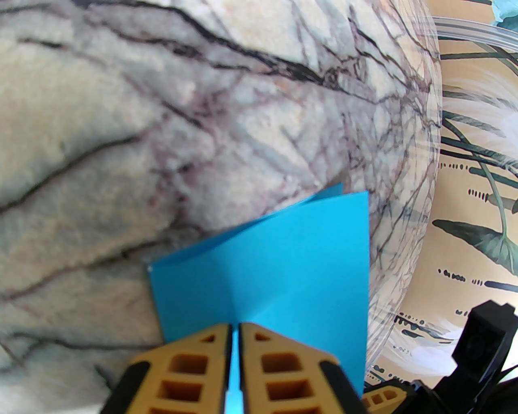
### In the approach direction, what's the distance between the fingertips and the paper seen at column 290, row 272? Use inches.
0.7 inches

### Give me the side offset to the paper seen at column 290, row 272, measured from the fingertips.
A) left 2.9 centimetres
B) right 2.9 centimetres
B) right 2.9 centimetres

